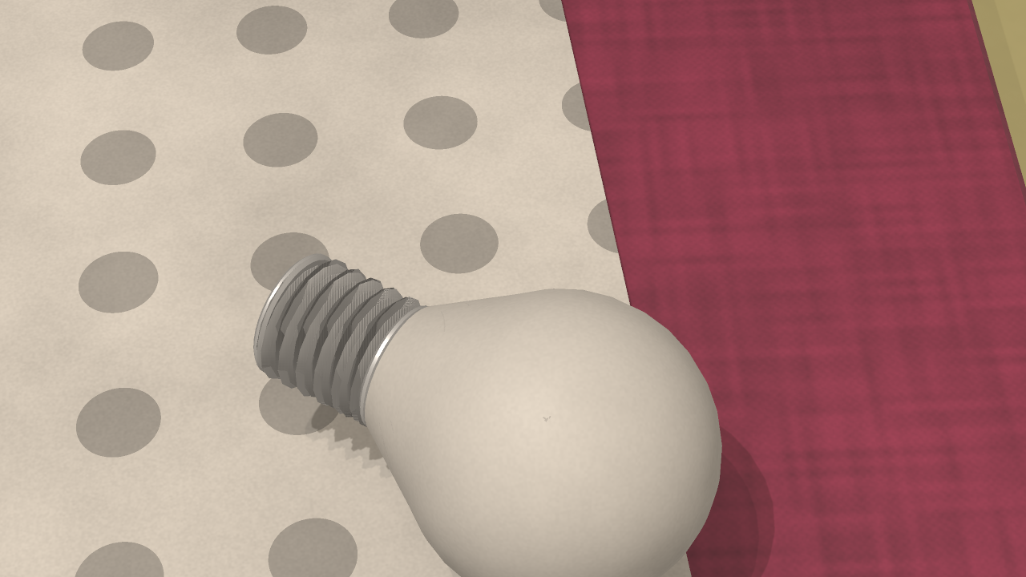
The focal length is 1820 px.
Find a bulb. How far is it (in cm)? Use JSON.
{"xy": [510, 418], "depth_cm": 29.8}
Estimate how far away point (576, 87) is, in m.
0.422
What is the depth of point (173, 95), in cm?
42.2
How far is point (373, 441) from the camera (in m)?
0.361
